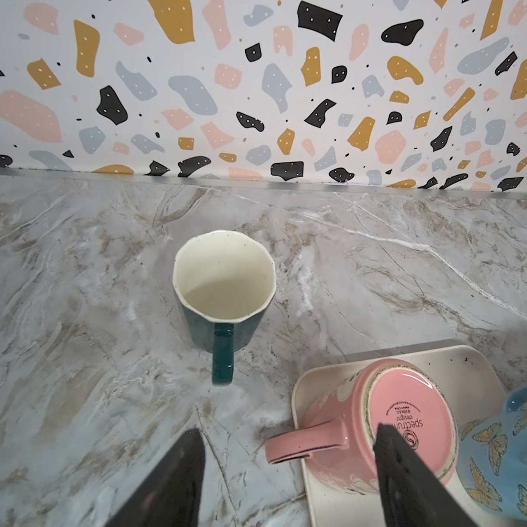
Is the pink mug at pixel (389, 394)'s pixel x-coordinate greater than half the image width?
yes
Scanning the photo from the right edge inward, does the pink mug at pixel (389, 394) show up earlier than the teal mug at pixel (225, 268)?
yes
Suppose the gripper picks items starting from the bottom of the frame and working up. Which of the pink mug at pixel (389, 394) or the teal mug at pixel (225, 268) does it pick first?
the pink mug
